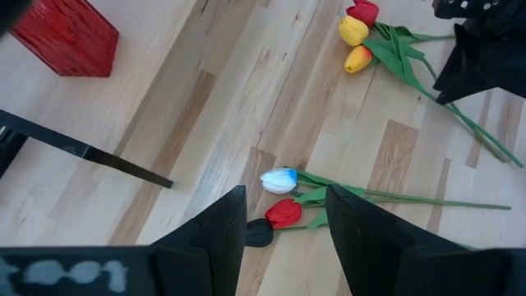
A shout from the camera bounces off each object. Which of the small red vase at (62,29) or the dark tulip at (260,231) sends its echo back quicker? The small red vase
Which half of the frame is the worse place to drop a tool that must not touch the small red vase at (62,29), right or left? Left
To check whether a tray fits between them, you run a ruler from the dark tulip at (260,231) toward the small red vase at (62,29). Which way in the picture does it point, right or left? Left
